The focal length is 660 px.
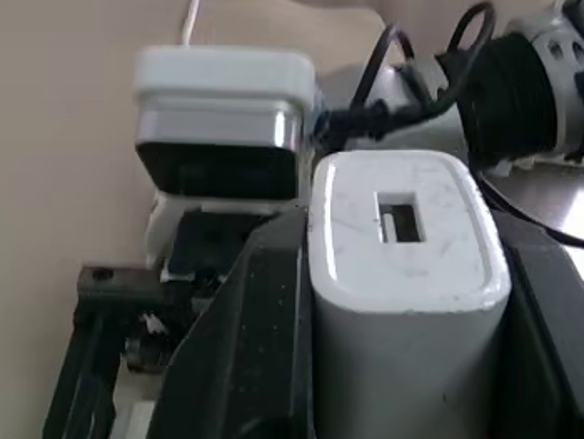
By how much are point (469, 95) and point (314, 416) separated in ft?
0.713

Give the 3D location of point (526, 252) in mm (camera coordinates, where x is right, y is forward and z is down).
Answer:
(28, 79, 4)

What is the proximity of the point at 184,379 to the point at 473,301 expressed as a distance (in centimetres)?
3.0

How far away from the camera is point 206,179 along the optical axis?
0.187 metres

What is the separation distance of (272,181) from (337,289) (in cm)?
11.6

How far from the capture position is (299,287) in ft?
0.244

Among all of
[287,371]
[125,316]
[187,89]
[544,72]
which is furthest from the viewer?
[544,72]

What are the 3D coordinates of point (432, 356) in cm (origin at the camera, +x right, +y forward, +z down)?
(1.5, 7.1, 1.5)

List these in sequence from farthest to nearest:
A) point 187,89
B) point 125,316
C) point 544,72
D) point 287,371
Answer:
point 544,72
point 125,316
point 187,89
point 287,371

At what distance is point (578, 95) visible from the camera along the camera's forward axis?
0.265 meters

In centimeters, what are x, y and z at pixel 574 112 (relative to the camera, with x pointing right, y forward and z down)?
(11.8, 26.8, -4.5)

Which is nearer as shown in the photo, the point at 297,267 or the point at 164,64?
the point at 297,267

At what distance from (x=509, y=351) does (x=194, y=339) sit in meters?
0.035

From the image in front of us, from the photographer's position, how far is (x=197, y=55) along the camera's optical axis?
0.537 ft

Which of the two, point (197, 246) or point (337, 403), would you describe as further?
point (197, 246)

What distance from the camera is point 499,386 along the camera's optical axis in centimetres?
7.7

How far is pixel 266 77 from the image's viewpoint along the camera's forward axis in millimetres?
162

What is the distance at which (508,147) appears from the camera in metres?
0.279

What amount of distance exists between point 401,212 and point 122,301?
5.42 inches

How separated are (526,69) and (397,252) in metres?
0.222

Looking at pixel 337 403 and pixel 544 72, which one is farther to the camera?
pixel 544 72

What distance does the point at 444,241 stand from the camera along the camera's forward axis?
0.077 metres

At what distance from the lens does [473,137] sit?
27.4 cm
